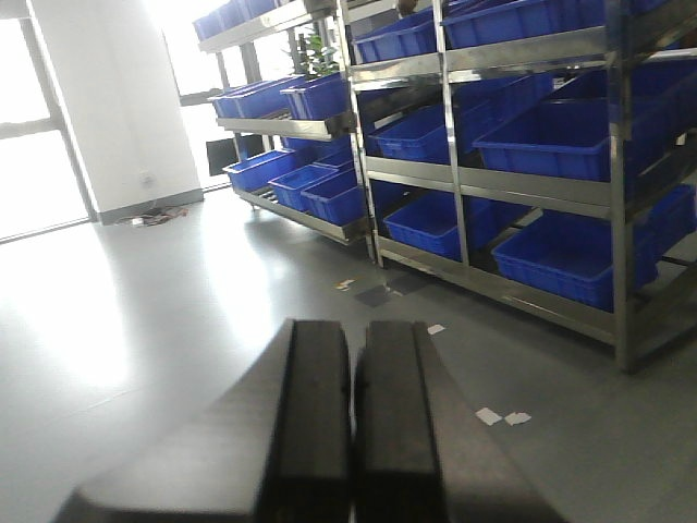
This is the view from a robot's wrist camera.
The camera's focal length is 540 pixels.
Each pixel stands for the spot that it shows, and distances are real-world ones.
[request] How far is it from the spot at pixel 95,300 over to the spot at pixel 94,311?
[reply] 18 centimeters
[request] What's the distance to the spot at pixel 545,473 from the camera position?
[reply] 131 centimeters
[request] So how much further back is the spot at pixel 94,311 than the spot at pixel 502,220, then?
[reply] 43 centimeters
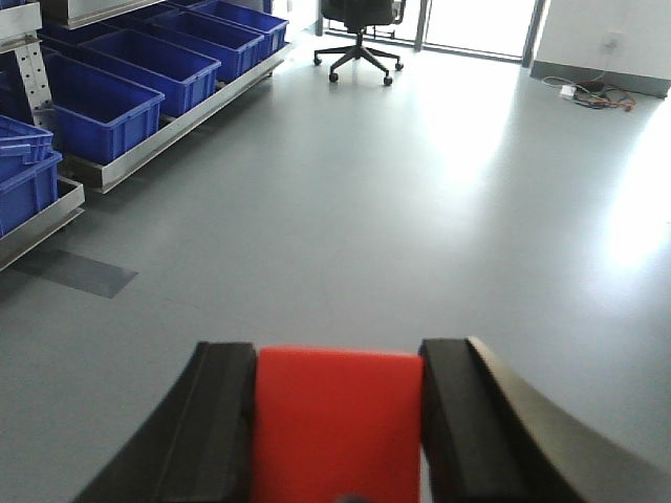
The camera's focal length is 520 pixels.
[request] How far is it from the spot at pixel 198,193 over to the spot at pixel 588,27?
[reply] 293 centimeters
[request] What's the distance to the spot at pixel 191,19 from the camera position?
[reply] 274 centimeters
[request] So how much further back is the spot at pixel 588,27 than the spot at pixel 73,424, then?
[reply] 231 centimeters
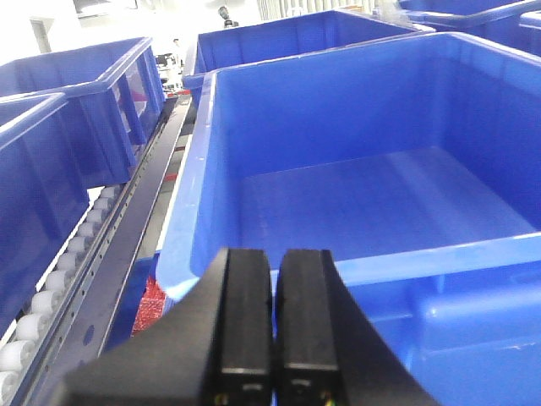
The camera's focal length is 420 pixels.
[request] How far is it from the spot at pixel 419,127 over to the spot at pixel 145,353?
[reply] 59 centimeters
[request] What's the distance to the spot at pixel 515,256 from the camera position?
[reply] 17 centimeters
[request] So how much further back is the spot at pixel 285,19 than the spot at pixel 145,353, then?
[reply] 91 centimeters
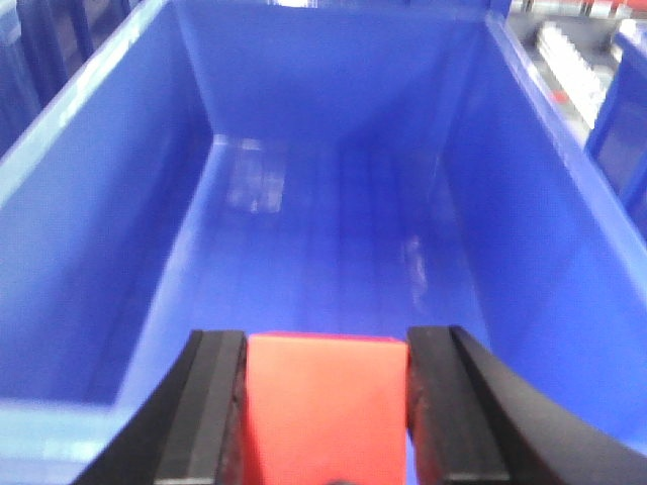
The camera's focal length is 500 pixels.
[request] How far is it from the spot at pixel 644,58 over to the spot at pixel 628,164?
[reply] 11 centimeters
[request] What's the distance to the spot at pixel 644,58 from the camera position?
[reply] 49 centimeters
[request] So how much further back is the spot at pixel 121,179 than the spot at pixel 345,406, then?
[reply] 30 centimeters
